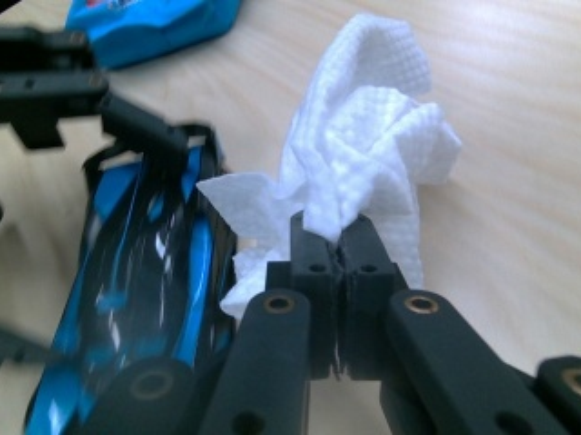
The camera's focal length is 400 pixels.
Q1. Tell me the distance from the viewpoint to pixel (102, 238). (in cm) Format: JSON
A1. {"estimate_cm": 16}

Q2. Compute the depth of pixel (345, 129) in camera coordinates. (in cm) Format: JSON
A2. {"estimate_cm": 10}

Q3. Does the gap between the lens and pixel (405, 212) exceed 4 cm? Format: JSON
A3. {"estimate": true}

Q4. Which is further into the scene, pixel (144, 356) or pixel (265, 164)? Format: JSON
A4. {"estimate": "pixel (265, 164)"}

